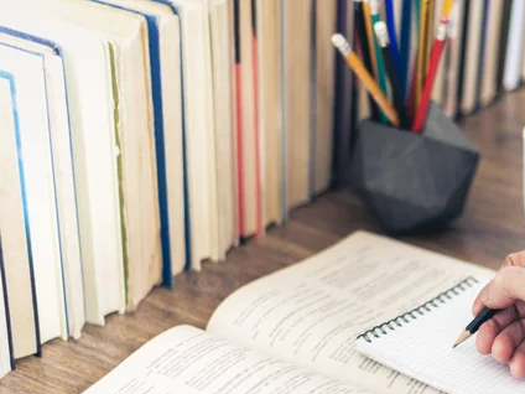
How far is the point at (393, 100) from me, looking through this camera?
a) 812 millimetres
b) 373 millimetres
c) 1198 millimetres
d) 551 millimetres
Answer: c)
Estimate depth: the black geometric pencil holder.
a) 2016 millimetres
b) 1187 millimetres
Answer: b)
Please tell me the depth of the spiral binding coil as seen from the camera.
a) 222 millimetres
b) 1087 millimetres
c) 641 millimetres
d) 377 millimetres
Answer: b)
